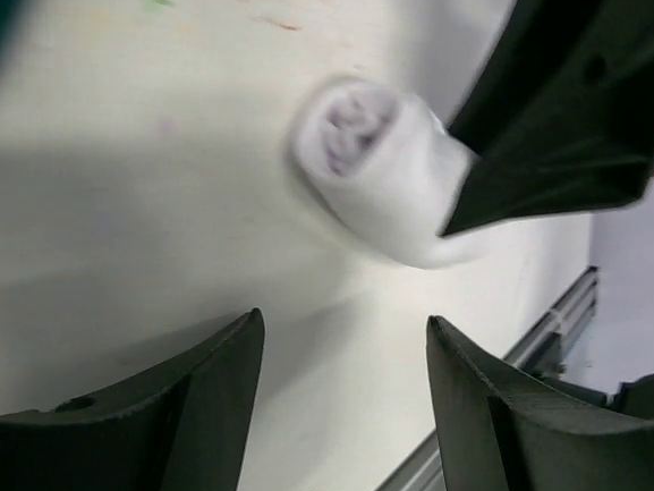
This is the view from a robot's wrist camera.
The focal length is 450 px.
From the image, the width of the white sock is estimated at 4.8 cm.
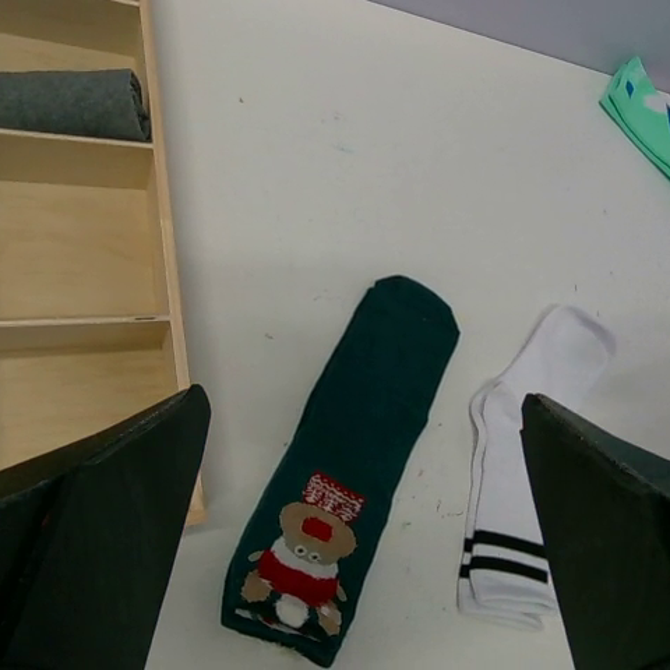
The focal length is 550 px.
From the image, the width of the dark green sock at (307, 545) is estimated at 8.0 cm.
